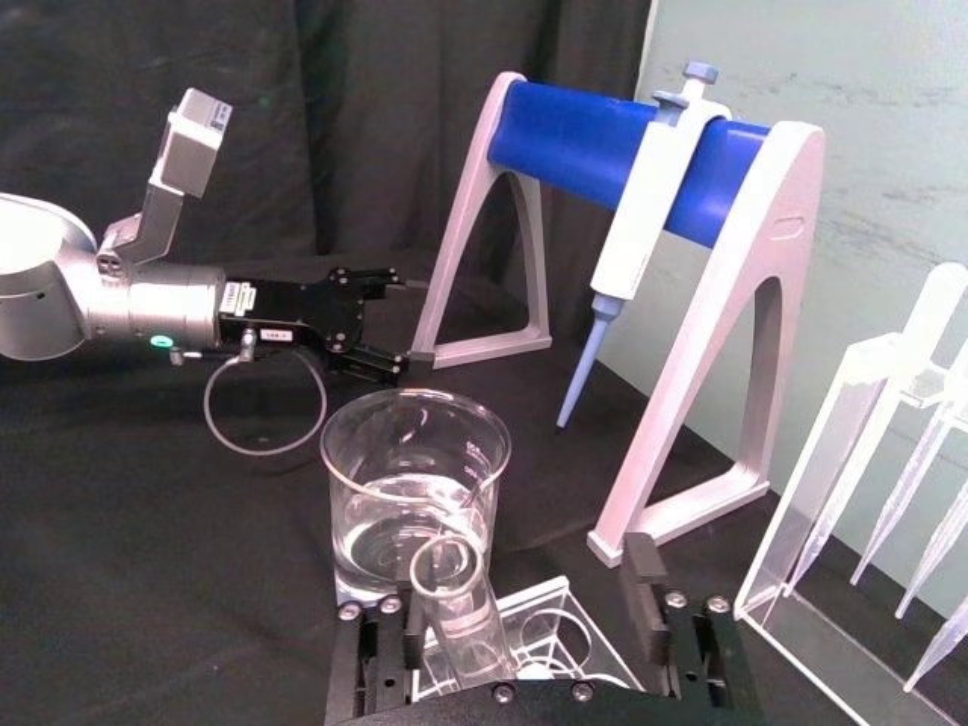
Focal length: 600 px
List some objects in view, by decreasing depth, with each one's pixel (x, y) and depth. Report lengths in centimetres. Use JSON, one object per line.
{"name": "pipette stand", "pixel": [478, 174], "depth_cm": 52.7}
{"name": "glass beaker", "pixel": [407, 468], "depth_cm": 35.1}
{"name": "white pipette", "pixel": [663, 159], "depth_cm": 34.0}
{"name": "pipette stand", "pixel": [763, 248], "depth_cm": 31.9}
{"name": "pipette stand", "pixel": [881, 374], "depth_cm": 27.3}

